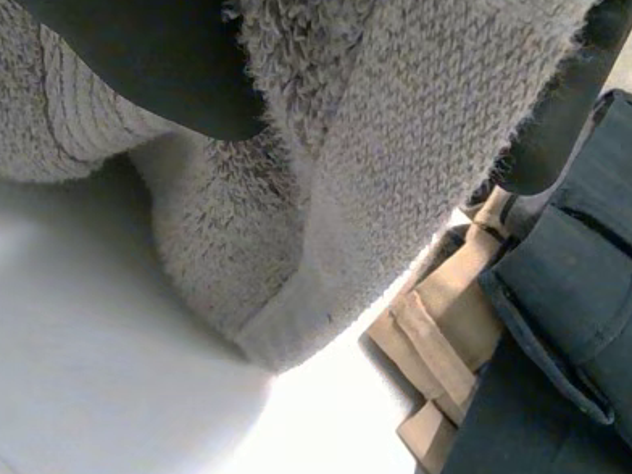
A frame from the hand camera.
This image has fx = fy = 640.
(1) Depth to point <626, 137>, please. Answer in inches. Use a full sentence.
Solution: From where the picture was taken, point <626, 137> is about 11.2 inches away.
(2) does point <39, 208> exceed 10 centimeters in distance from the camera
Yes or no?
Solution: yes
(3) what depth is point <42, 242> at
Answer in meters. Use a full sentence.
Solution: In this image, the depth of point <42, 242> is roughly 0.204 meters.
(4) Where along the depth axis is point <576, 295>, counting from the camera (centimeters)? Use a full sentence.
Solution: Point <576, 295> is at a depth of 19.3 centimeters.
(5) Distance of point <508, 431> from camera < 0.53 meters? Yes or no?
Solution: yes
